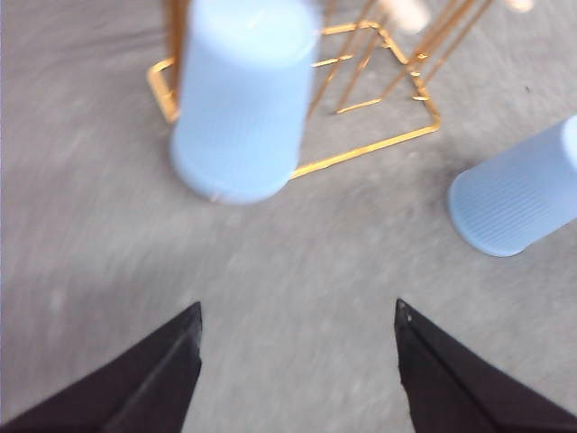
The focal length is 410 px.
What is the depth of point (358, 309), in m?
0.304
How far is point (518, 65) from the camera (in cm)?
44.3
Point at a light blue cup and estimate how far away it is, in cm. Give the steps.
Location: (514, 198)
Edge pixels: (505, 151), (548, 234)
Size in pixels = sqrt((548 - 505)**2 + (234 - 151)**2) = 93 px
True size ~ 7.0 cm
Depth = focal length * true size / size in pixels = 410 * 7.0 / 93 = 30.9 cm
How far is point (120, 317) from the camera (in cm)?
26.3
